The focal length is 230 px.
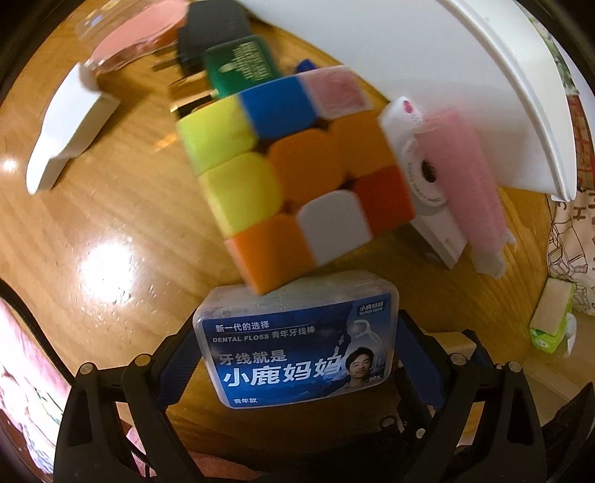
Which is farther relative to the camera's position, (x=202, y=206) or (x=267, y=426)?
(x=267, y=426)

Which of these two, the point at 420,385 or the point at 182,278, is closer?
the point at 420,385

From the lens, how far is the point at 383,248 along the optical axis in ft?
0.390

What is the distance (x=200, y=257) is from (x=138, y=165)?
5.8 cm

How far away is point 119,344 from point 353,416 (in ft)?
0.563

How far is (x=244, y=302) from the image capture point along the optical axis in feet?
0.288

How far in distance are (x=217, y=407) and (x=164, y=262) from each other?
0.326ft

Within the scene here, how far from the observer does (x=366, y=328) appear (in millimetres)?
89

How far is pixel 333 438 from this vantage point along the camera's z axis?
139 mm

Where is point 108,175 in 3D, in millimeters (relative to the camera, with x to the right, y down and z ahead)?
(-101, -39, 86)

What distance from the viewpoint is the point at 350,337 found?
0.089 meters

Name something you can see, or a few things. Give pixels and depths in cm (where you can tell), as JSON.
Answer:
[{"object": "puzzle cube", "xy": [294, 175]}, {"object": "dental floss box", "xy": [298, 353], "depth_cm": 8.6}, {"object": "desk", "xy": [93, 230]}]

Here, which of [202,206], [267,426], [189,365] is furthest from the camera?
[267,426]

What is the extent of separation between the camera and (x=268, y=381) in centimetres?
8.7

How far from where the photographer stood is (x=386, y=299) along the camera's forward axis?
8.9 cm

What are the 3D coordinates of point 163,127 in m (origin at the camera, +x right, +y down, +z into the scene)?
(-0.067, -0.061, 0.088)

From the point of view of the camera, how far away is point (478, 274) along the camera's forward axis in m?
0.136

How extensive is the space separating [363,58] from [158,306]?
178 millimetres
